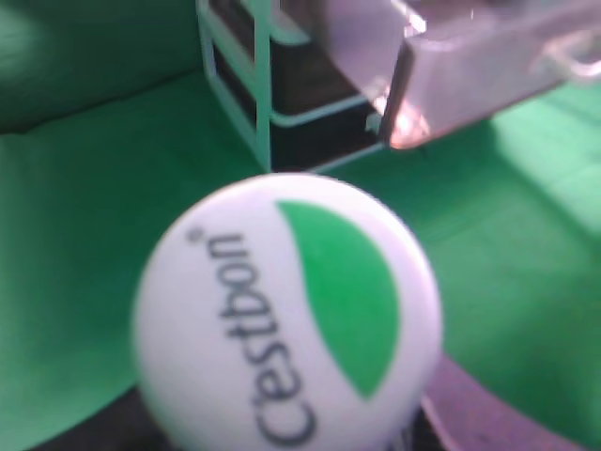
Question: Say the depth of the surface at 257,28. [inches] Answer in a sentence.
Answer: The camera sees the surface at 257,28 at a depth of 16.1 inches.

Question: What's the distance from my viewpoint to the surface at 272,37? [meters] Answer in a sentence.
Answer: The camera sees the surface at 272,37 at a depth of 0.396 meters.

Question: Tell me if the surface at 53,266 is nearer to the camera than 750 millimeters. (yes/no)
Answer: Yes

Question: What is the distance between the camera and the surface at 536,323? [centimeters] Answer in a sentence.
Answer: The surface at 536,323 appears at a camera distance of 44.9 centimeters.

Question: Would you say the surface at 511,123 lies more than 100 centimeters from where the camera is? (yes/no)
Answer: No

